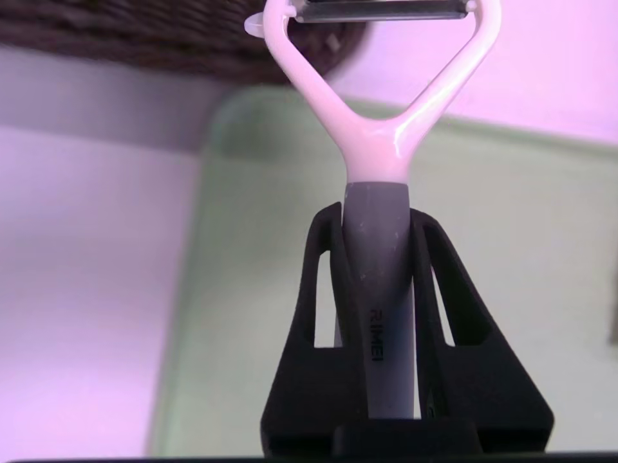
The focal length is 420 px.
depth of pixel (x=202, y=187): 25.4cm
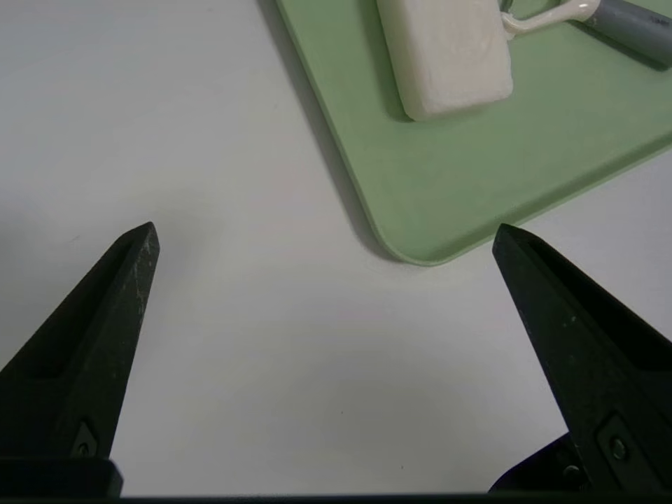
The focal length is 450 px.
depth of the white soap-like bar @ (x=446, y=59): 25.2cm
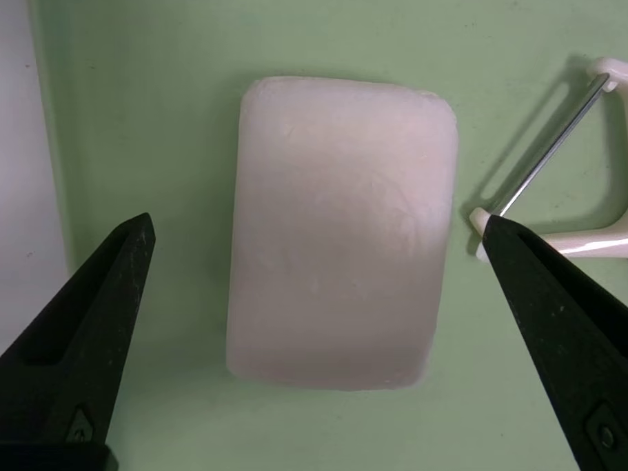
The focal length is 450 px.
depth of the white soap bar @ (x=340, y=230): 12.3cm
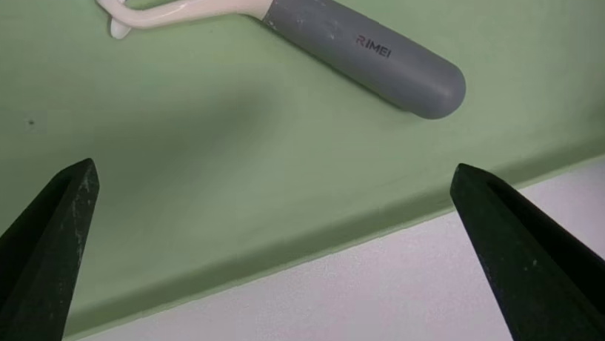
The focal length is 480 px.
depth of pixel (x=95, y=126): 17.9cm
